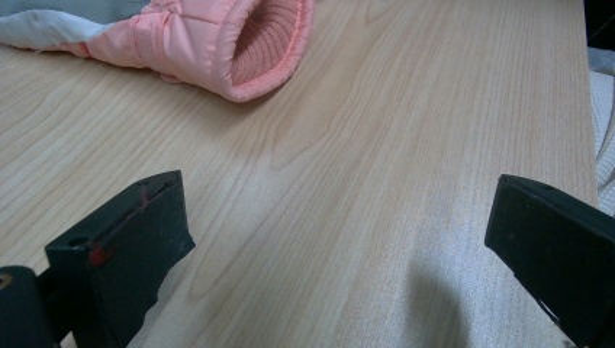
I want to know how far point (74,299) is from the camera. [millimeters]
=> 56 millimeters
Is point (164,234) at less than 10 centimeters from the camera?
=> yes
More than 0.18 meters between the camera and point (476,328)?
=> no
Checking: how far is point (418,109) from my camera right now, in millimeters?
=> 157 millimeters
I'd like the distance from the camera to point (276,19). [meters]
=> 0.162 meters
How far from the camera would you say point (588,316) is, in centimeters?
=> 6.3 centimeters
